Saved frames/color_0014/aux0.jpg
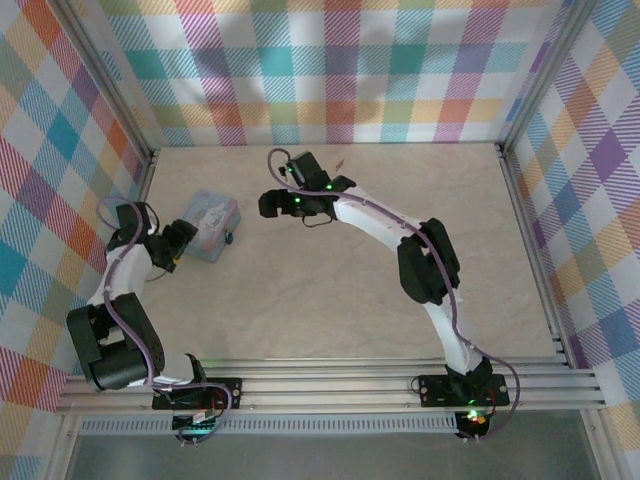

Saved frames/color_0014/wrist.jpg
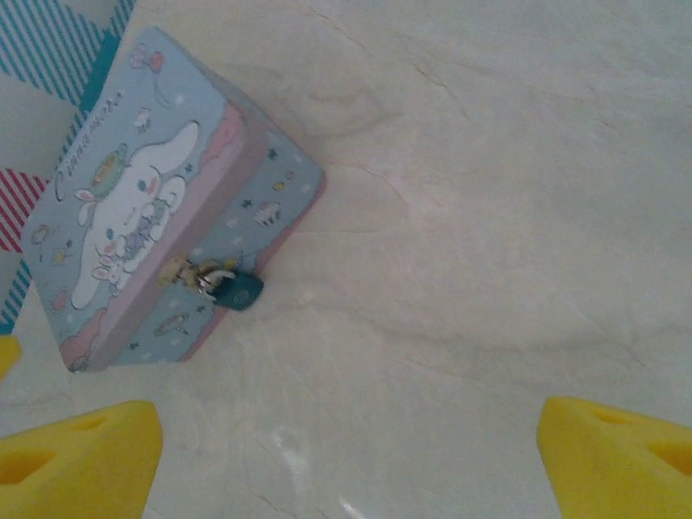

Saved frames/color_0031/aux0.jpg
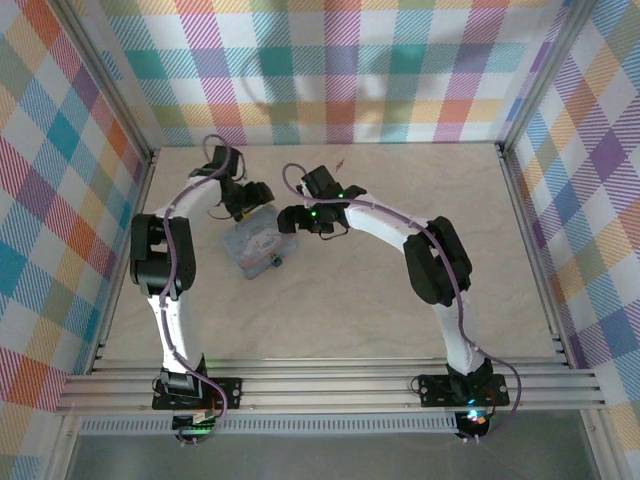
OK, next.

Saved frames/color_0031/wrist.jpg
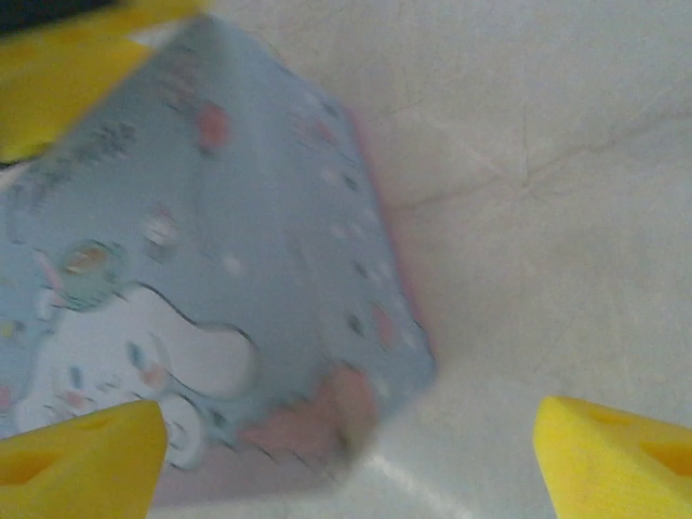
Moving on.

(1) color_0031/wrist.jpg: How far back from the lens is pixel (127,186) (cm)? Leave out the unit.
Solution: 12.2
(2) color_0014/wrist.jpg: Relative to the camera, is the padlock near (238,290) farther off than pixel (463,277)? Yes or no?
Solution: Yes.
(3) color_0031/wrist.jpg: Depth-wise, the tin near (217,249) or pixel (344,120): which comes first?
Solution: tin near (217,249)
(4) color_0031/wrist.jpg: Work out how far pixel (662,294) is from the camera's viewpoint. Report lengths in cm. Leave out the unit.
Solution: 12.5
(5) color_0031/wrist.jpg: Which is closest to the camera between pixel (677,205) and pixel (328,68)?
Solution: pixel (677,205)
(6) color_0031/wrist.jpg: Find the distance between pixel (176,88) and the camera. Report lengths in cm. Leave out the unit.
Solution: 11.5
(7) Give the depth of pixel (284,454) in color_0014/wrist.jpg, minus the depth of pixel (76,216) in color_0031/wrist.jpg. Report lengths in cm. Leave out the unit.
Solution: 11.3
